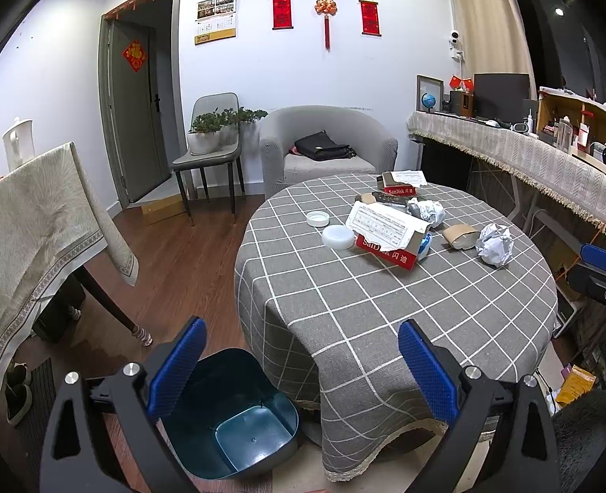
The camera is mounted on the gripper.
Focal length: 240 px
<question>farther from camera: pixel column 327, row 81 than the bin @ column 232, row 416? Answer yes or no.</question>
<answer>Yes.</answer>
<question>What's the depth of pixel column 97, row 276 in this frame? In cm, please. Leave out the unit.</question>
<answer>102.5</answer>
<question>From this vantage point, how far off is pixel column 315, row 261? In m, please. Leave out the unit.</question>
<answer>0.259</answer>
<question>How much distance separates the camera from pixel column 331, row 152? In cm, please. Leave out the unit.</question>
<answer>127.8</answer>
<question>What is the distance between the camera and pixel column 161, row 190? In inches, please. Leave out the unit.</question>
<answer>84.1</answer>
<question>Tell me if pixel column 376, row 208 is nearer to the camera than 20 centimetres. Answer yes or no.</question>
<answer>No.</answer>
